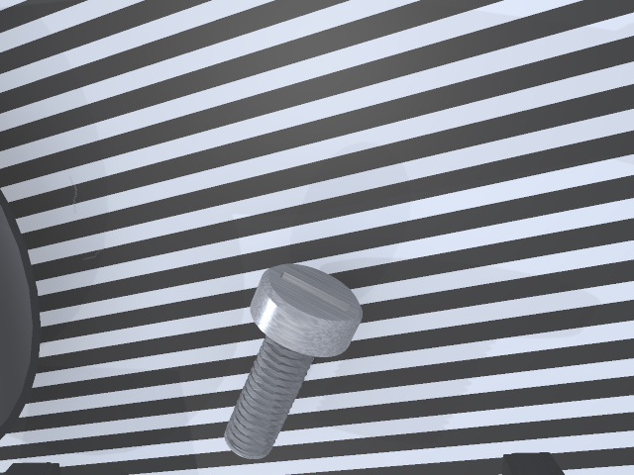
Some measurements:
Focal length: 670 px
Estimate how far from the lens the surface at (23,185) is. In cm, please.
22.4

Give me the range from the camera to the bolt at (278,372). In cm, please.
19.1

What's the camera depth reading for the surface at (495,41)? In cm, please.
16.8

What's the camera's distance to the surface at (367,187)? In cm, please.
19.0

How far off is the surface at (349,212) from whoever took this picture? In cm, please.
19.3

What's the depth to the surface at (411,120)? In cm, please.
18.0

